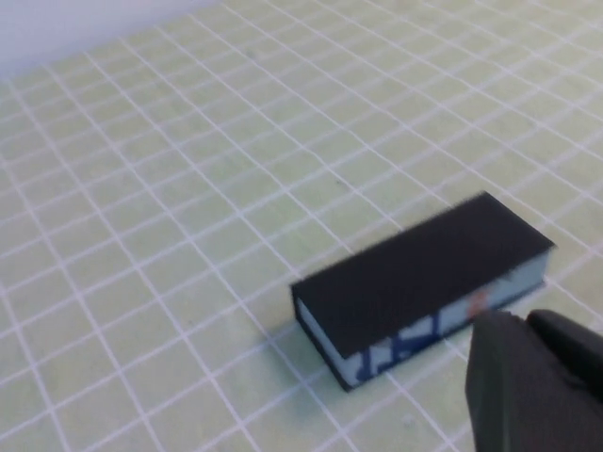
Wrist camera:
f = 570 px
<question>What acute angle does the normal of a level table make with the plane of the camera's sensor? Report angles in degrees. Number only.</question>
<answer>46</answer>
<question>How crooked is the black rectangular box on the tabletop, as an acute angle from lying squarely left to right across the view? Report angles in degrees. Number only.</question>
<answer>30</answer>
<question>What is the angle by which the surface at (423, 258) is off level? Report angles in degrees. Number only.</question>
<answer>1</answer>
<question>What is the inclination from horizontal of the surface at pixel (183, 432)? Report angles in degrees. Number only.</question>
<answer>0</answer>
